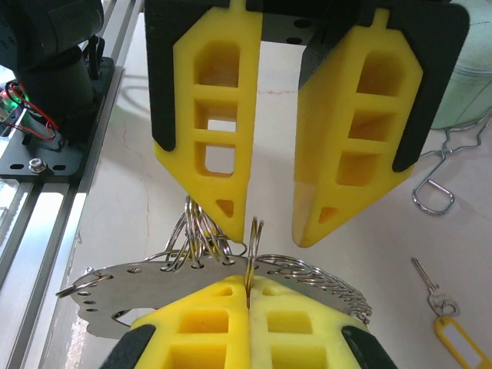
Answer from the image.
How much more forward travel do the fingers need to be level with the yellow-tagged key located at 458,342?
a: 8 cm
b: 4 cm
a
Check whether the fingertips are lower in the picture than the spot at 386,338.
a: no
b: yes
a
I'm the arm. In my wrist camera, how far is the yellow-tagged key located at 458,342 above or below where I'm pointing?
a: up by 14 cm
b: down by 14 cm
b
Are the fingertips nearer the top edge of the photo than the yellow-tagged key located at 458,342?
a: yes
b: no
a
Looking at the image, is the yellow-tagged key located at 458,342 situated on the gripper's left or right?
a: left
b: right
b
